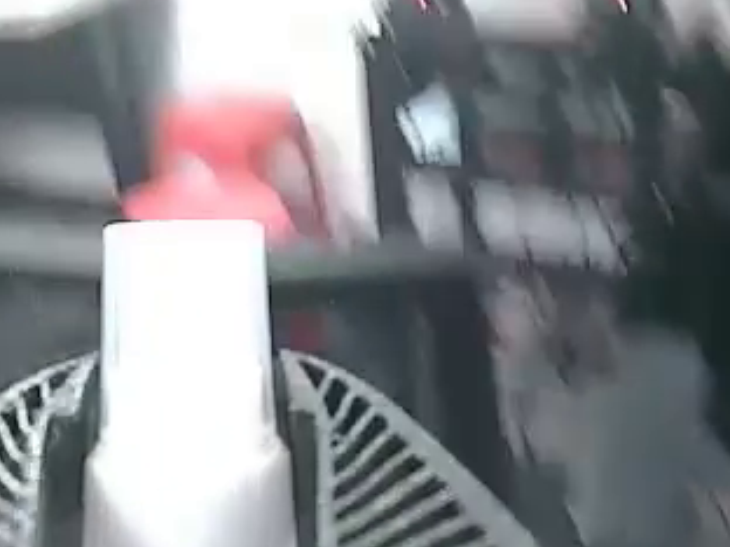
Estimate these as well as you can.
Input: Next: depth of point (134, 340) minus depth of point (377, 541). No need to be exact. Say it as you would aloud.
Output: Two centimetres.
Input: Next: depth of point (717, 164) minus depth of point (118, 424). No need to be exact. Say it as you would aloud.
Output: One hundred forty-three centimetres.
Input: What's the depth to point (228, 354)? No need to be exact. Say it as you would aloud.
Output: Thirteen centimetres.
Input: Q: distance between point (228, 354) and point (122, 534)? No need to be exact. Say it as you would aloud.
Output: Two centimetres.
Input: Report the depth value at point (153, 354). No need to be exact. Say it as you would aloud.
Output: Twelve centimetres.
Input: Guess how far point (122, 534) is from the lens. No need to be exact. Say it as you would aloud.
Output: Twelve centimetres.
